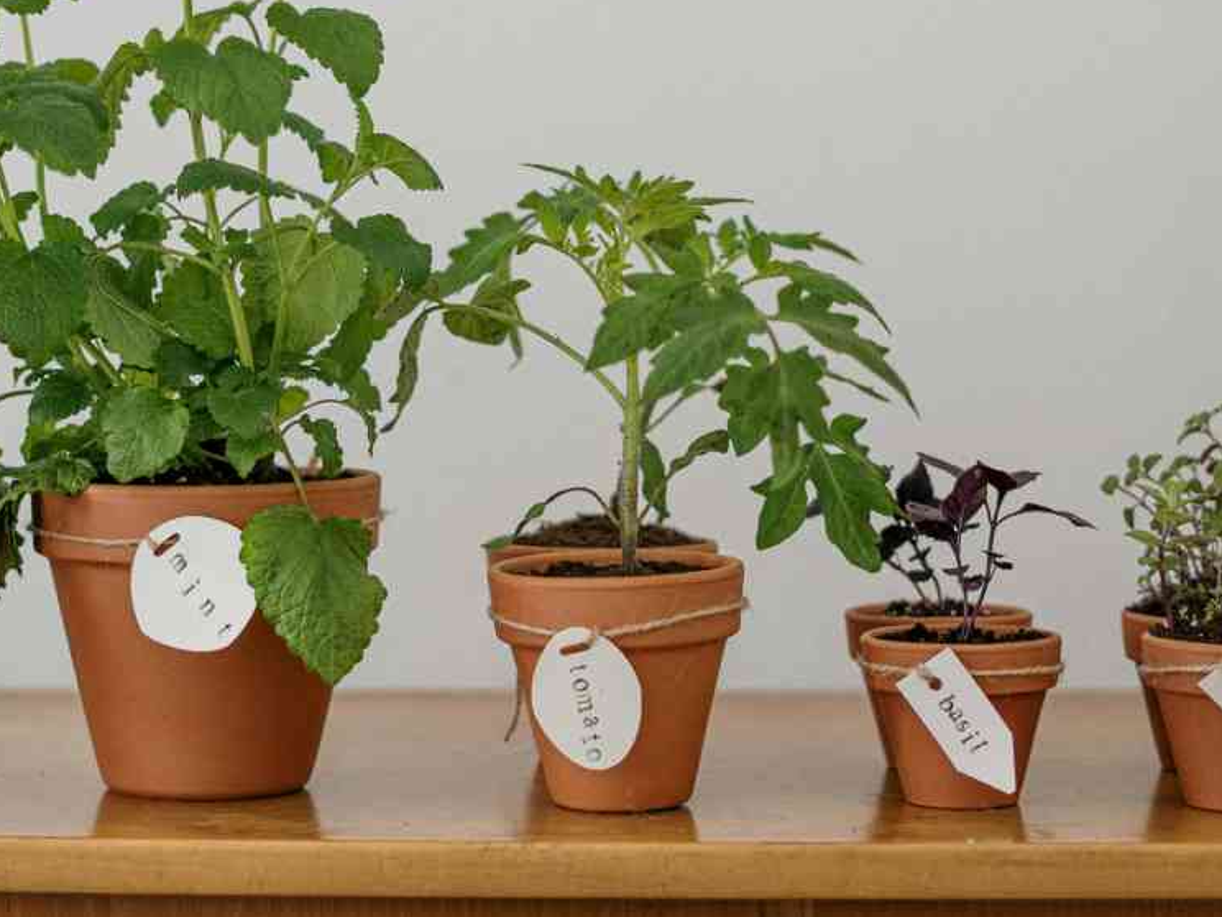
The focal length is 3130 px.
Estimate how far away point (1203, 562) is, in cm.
118.0
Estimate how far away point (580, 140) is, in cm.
148.1
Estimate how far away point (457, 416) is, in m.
1.492
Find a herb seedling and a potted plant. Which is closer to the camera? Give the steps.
Herb seedling: at (690, 344), depth ≈ 102.5 cm
Potted plant: at (176, 286), depth ≈ 115.7 cm
Depths: 102.5 < 115.7
Closer to the camera: herb seedling
